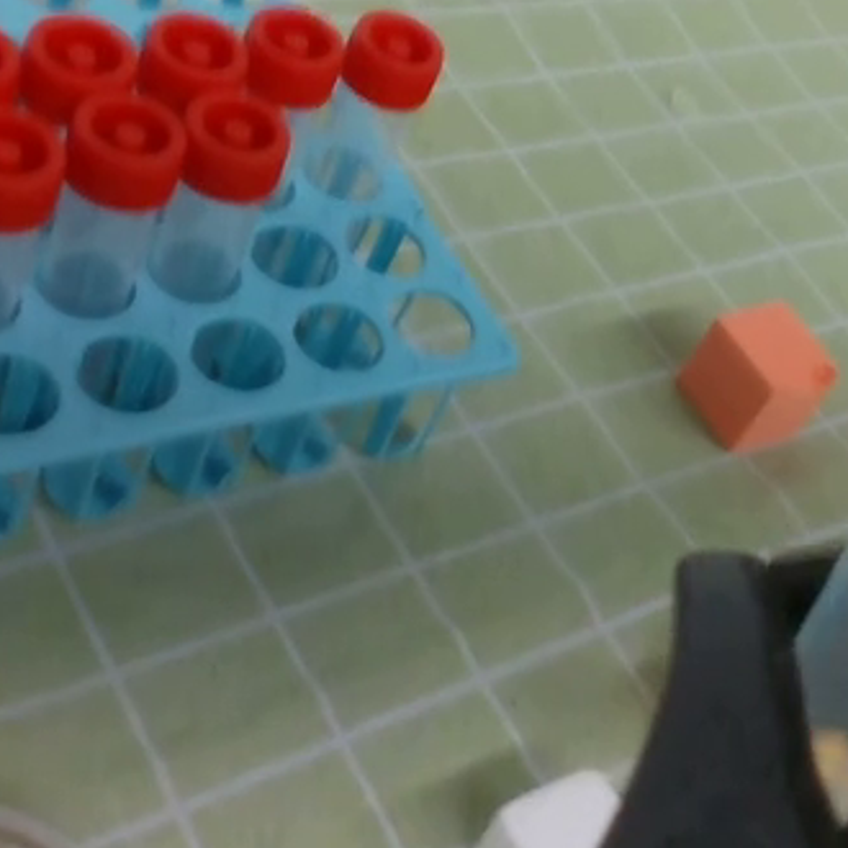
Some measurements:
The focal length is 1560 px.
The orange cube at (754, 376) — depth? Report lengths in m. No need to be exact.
0.51 meters
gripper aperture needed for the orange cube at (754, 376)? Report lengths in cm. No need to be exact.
5 centimeters
